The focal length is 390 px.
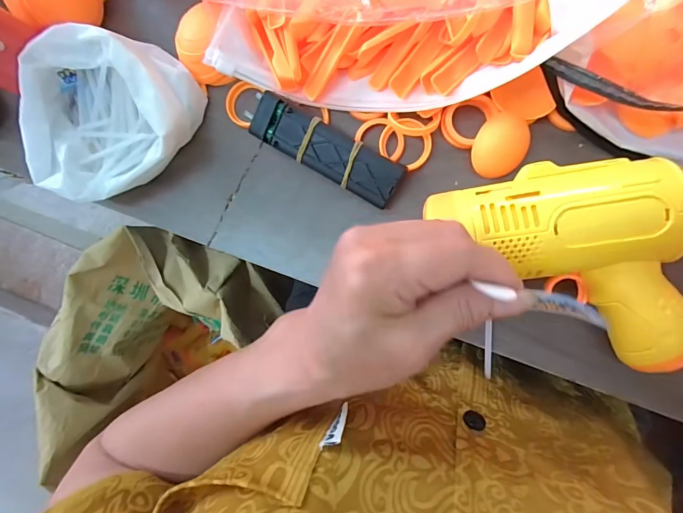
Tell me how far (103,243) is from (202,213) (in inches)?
12.07

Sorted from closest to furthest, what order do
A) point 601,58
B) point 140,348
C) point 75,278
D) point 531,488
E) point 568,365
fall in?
point 531,488
point 601,58
point 568,365
point 75,278
point 140,348

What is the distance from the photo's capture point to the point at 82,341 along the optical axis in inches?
22.25

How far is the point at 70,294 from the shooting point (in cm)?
52.5

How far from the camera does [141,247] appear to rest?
480mm

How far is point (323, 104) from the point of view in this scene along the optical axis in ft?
0.908

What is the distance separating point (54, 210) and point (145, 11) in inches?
42.04

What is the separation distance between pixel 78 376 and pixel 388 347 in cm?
60.3

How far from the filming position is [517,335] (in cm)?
26.2

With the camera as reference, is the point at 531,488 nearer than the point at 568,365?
Yes

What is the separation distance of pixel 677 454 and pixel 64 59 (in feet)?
2.606

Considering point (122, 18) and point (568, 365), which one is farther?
point (122, 18)

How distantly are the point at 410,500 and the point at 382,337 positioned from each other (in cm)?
7.4

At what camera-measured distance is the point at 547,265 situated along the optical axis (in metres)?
0.208

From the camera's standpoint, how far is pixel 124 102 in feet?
0.907

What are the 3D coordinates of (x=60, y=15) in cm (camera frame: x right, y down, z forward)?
(-20.1, -17.3, 27.9)

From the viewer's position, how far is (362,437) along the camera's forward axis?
19.0 cm

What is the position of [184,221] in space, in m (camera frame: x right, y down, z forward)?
(-0.121, -0.027, 0.300)

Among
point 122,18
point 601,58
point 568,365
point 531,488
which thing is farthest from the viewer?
point 122,18

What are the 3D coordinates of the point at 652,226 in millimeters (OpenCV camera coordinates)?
(156, -15, 194)

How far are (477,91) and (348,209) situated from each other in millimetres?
111

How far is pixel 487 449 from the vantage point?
19.8 cm

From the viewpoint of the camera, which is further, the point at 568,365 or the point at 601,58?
the point at 568,365
